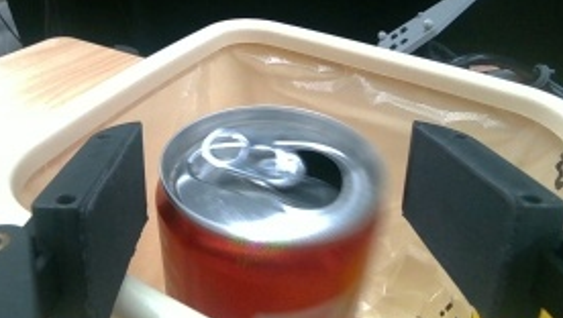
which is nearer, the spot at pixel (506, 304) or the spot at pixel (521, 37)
spot at pixel (506, 304)

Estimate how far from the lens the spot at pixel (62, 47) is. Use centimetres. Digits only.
51.9

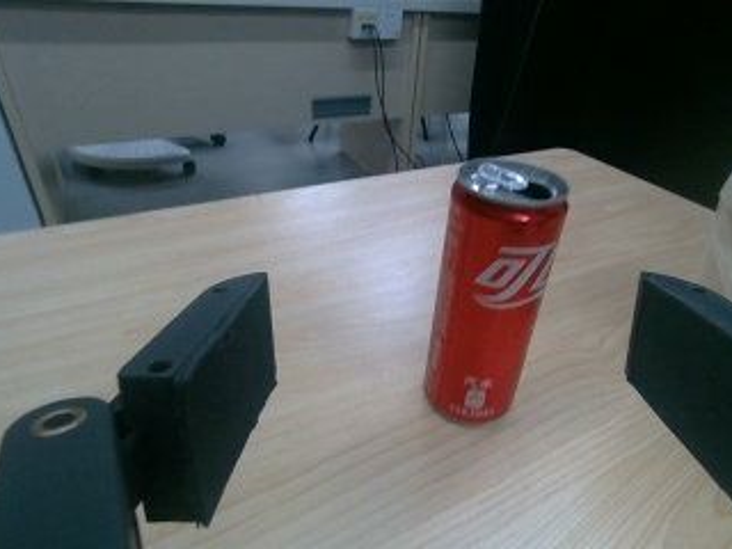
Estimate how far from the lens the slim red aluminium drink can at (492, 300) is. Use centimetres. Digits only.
23.8

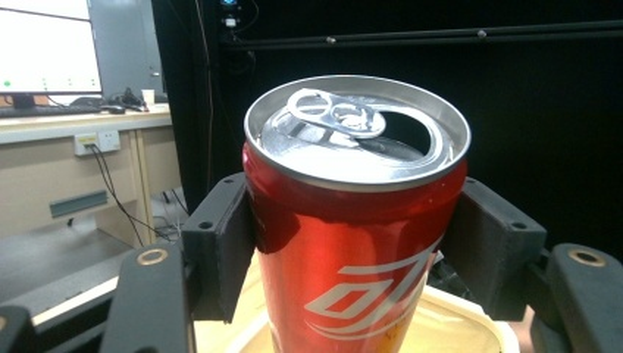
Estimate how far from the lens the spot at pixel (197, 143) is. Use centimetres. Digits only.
149.5

